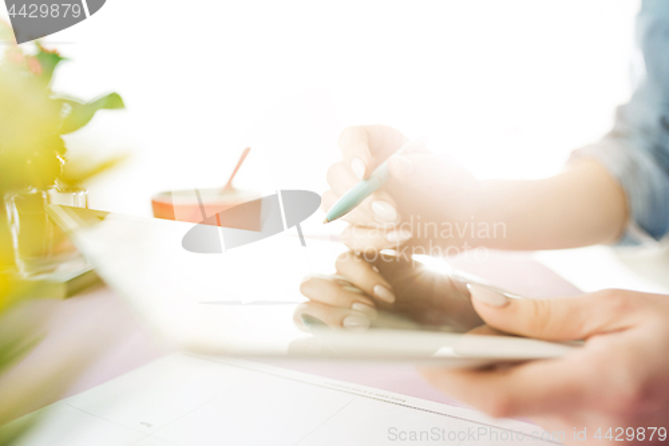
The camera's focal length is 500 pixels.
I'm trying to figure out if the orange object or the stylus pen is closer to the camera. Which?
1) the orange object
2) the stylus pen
2)
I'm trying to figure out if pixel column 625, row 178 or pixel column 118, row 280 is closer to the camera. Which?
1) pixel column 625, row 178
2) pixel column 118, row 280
1)
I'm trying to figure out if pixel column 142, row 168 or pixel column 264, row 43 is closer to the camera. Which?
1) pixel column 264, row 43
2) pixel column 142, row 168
1)
